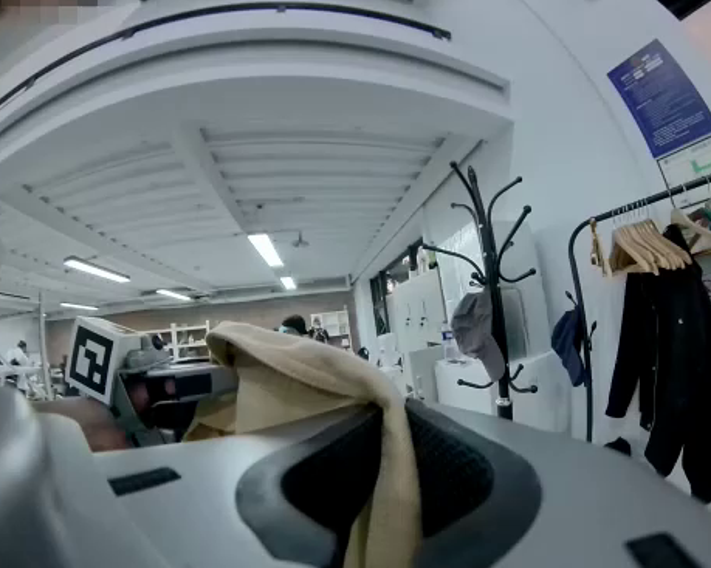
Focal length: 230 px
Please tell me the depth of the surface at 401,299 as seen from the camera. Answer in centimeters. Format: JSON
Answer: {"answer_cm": 194.9}
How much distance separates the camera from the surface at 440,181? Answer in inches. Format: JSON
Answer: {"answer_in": 73.5}
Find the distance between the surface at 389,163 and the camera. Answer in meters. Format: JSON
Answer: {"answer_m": 1.921}
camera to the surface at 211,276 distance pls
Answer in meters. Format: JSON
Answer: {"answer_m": 4.550}
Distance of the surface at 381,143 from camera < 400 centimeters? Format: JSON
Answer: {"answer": true}
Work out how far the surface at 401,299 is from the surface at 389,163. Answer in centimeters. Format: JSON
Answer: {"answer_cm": 121.1}
